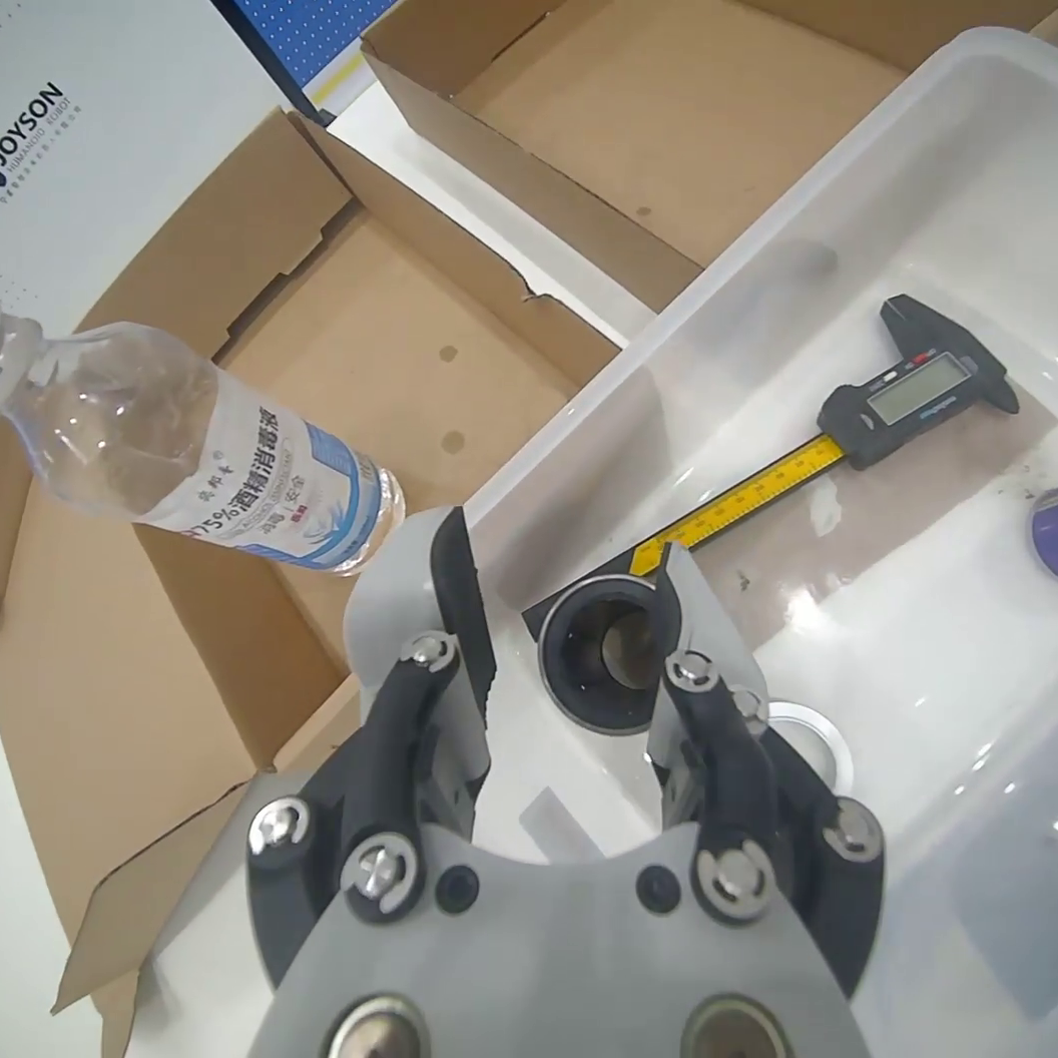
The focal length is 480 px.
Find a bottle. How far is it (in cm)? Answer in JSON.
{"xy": [175, 441], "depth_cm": 14.7}
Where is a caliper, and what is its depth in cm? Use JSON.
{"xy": [868, 420], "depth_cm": 19.5}
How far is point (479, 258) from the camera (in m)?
0.225
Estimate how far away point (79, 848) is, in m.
0.264
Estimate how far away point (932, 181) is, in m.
0.179
